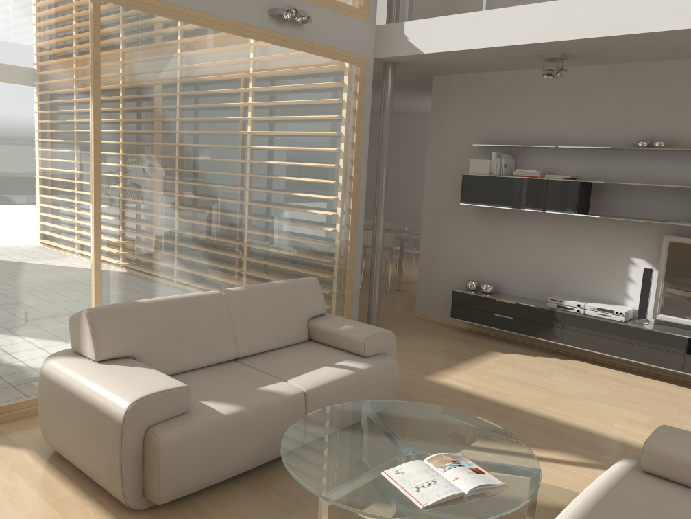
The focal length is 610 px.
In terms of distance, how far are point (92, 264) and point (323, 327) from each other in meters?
1.60

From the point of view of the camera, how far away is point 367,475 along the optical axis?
8.50 ft

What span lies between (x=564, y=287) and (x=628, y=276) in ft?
1.97

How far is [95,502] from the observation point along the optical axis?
9.59 feet

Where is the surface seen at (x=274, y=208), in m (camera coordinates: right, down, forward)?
(-0.60, -0.43, 5.14)

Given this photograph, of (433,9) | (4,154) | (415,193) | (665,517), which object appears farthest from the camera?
(415,193)

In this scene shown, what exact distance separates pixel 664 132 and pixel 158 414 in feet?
15.3

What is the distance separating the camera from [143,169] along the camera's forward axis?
4181mm

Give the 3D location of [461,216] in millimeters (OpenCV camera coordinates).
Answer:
(1255, -463, 6572)

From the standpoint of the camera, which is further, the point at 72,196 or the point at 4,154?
the point at 72,196

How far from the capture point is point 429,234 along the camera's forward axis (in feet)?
22.5

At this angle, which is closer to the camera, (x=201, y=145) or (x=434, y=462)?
(x=434, y=462)

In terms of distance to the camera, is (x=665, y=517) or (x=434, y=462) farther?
(x=434, y=462)

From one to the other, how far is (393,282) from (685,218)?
4.54 m

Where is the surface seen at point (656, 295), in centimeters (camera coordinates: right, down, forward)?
(269, 31, 526)

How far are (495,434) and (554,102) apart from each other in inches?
151

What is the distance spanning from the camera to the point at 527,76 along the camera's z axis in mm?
5967

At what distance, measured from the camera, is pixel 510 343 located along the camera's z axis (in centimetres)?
613

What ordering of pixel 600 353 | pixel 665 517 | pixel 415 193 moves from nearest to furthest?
1. pixel 665 517
2. pixel 600 353
3. pixel 415 193

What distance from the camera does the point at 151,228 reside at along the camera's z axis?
4.29 m

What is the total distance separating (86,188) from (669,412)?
14.5 ft

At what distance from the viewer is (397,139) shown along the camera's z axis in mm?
11684

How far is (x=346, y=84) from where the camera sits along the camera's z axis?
5589 mm
